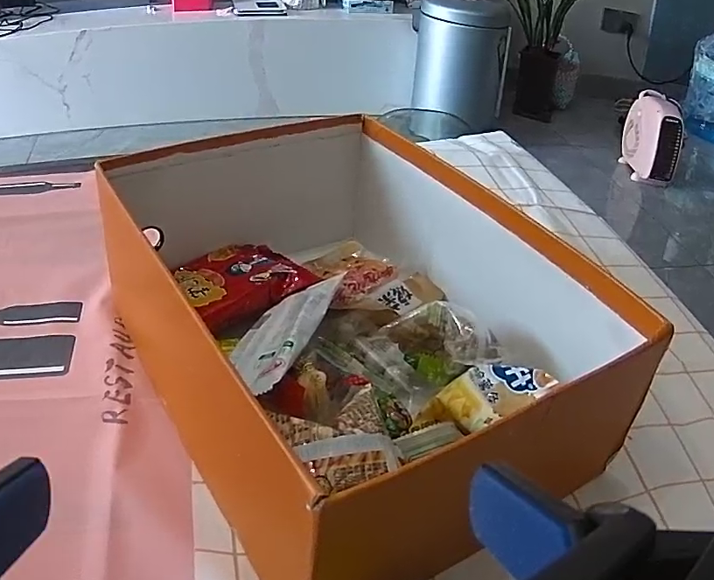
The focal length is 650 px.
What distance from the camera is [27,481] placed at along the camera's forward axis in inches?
4.16

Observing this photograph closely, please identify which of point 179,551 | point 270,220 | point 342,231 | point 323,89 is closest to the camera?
point 179,551

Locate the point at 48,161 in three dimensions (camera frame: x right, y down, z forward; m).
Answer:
(-0.798, -0.345, 1.564)

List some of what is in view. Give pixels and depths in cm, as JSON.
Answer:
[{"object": "orange box", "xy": [238, 422], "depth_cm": 26.1}, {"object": "red packet", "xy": [242, 282], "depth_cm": 45.0}, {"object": "checked cloth", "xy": [702, 457], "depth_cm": 39.3}]

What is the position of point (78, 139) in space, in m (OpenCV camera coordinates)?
(-0.764, -0.427, 1.678)

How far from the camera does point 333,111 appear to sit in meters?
1.902

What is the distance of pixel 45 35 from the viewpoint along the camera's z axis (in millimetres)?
1548

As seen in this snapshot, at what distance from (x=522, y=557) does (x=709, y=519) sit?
1.059ft

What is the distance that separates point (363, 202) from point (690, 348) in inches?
11.76

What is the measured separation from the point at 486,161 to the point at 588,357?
41.0 cm

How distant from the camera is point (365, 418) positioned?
33.0 cm

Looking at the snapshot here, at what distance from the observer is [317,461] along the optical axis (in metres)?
0.306

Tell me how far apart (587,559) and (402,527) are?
18.8cm

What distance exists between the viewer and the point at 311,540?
0.225 meters

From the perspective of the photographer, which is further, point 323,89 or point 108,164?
point 323,89

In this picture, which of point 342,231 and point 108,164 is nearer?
point 108,164

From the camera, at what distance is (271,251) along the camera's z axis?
0.520 m

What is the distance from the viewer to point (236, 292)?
1.436ft
